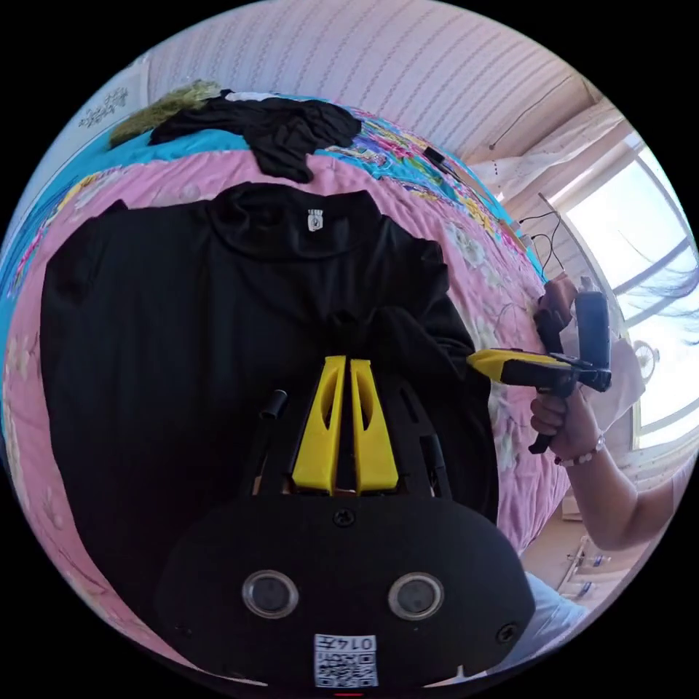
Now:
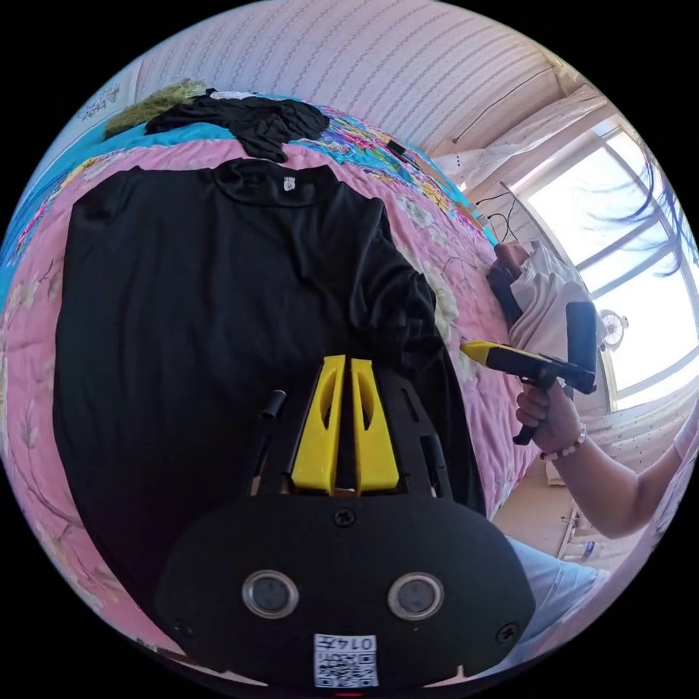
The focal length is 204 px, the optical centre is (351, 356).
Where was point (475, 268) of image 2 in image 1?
[525, 310]
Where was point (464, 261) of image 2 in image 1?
[516, 305]
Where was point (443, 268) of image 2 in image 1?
[496, 323]
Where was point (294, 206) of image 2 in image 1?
[321, 258]
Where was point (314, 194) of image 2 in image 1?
[350, 236]
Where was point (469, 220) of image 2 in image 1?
[512, 241]
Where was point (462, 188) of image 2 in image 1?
[500, 198]
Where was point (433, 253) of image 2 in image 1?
[487, 303]
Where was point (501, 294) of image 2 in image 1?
[548, 340]
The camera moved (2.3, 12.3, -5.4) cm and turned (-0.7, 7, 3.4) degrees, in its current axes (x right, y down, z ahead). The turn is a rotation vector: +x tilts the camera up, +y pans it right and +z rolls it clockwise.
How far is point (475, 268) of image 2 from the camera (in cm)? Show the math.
Same point in image 1: (525, 310)
Lens distortion: too large to triangulate
Depth by eye ≈ 55.8 cm
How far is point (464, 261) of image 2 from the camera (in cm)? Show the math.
Same point in image 1: (516, 305)
Lens distortion: too large to triangulate
Depth by eye ≈ 52.3 cm
